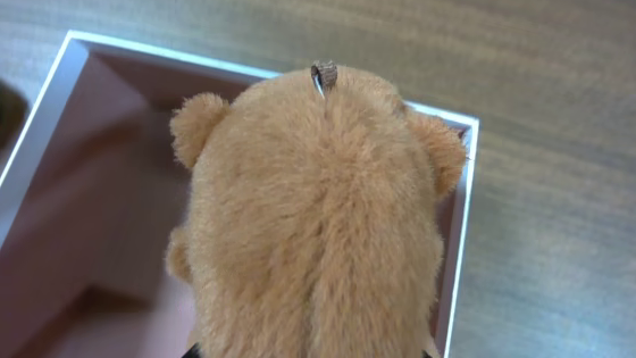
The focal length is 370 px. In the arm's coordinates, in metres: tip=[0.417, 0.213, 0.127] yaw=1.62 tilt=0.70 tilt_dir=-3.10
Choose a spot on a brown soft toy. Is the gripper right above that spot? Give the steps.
Brown soft toy: at (303, 255)
Going straight down, the gripper lands at: (316, 287)
Offset right in the picture ≈ -0.002 m
Offset up in the picture ≈ 0.008 m
Picture right, in the arm's axes = (cos(yaw), sin(yaw)) = (cos(1.62), sin(1.62)) = (-0.049, 0.999)
Picture up, in the arm's axes = (-sin(yaw), cos(yaw)) = (-0.999, -0.049)
Move = offset right × picture right + offset up × picture up = -0.002 × (-0.049, 0.999) + 0.008 × (-0.999, -0.049) = (-0.008, -0.002) m
New position = tip + move = (0.417, 0.213) + (-0.008, -0.002) = (0.409, 0.211) m
Distance to move = √((-0.008)² + (-0.002)²) = 0.008 m
Lined up (within 0.02 m)? 0.008 < 0.02, so yes
